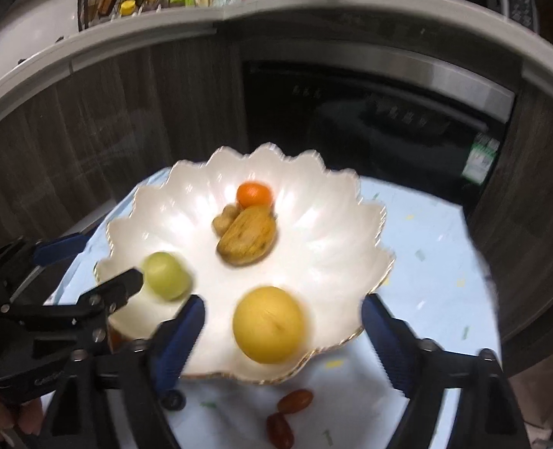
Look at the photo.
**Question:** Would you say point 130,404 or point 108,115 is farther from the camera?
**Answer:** point 108,115

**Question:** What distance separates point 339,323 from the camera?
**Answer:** about 15.7 centimeters

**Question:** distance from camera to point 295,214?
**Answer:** about 29.2 centimeters

